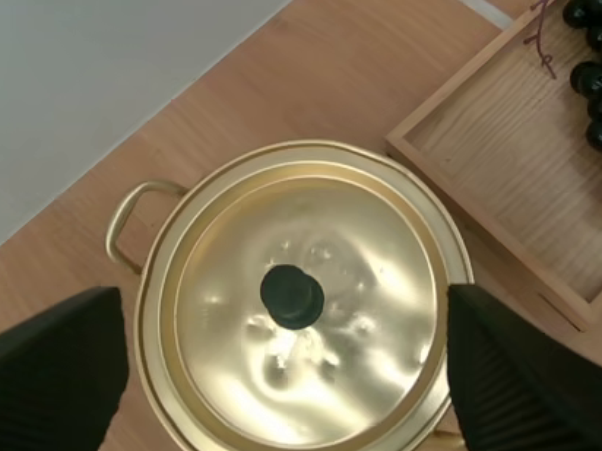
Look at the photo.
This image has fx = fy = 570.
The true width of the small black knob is 1 inch.
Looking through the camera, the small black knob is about 10 inches away.
